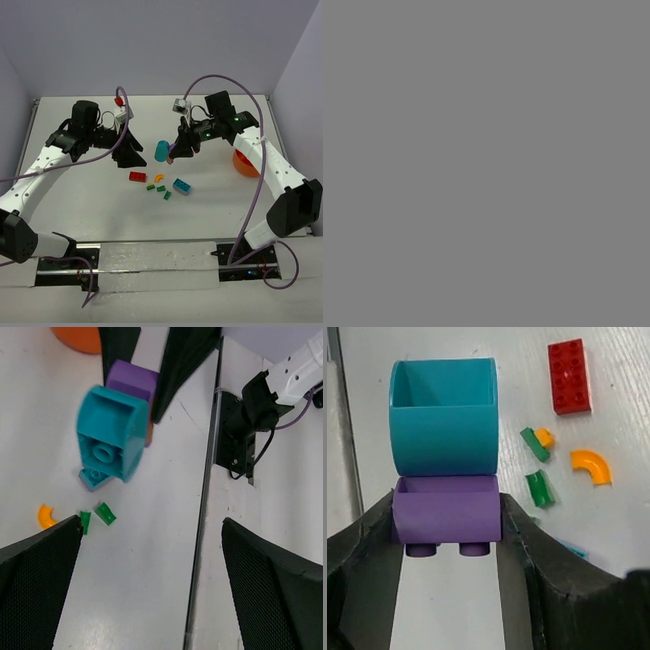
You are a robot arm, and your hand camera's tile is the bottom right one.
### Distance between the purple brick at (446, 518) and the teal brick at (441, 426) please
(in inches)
1.0

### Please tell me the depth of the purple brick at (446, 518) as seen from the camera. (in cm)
11.7

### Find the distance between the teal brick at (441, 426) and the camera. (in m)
0.119

